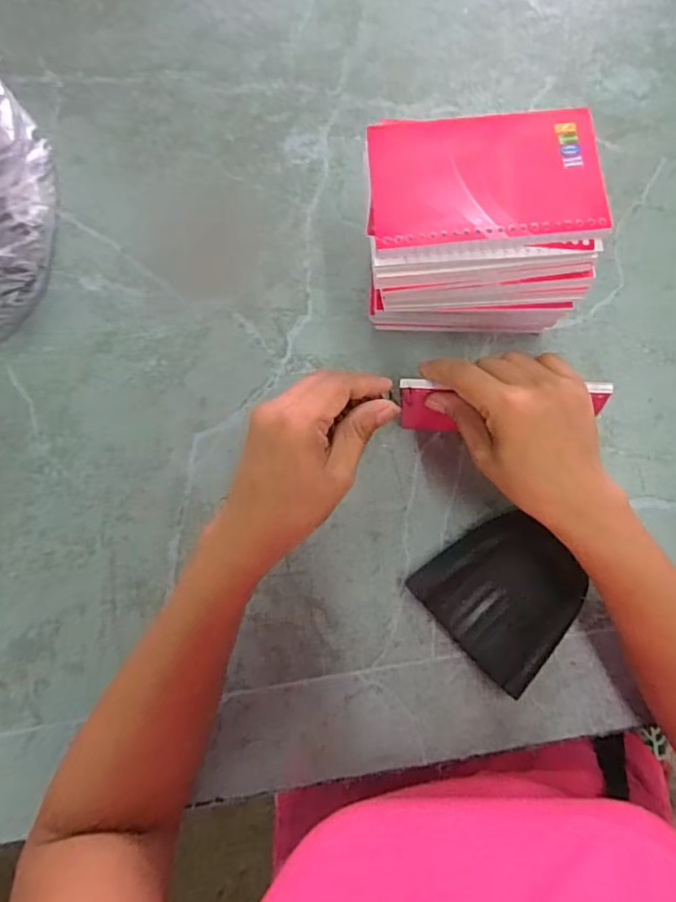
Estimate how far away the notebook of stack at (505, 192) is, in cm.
33.1
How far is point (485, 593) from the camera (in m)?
0.381
